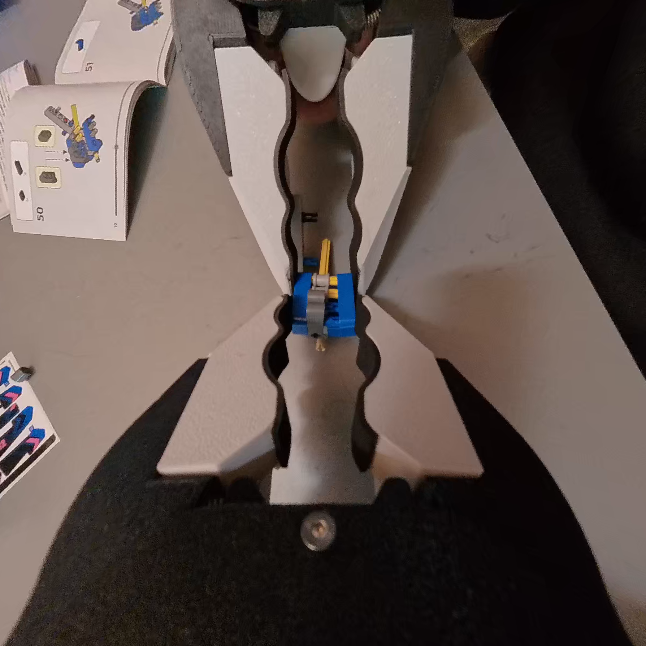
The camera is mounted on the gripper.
For my depth test, please say which of the spot at pixel 166,418 and the spot at pixel 357,142 is the farther object.
The spot at pixel 357,142.

If you stretched a string from the spot at pixel 127,163 straight to the spot at pixel 166,418, how long would it be in millimetres?
Approx. 208 millimeters.

Could you estimate how far the spot at pixel 30,124 is from the camera in millimetres?
Approx. 213 millimeters.

